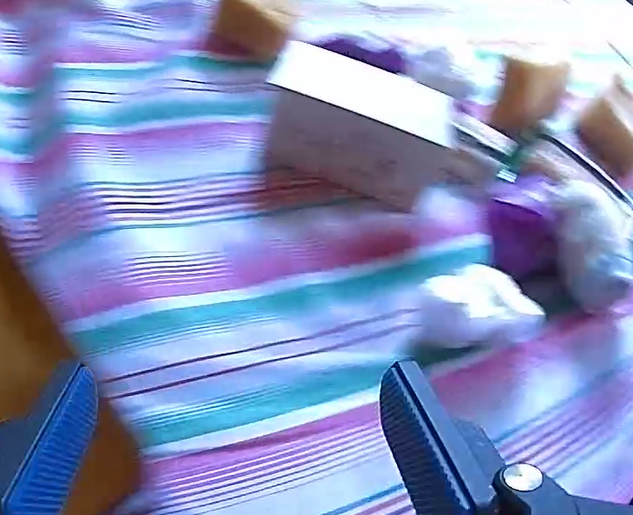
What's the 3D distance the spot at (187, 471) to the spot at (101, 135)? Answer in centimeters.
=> 18.4
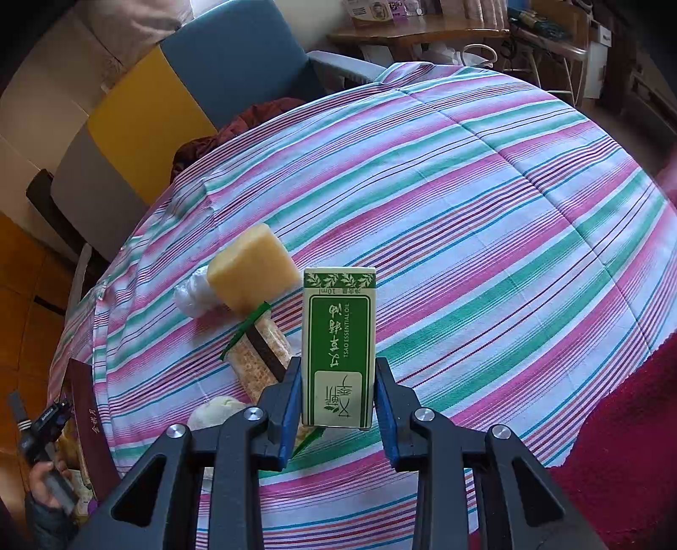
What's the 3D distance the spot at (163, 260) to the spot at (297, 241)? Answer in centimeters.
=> 22.3
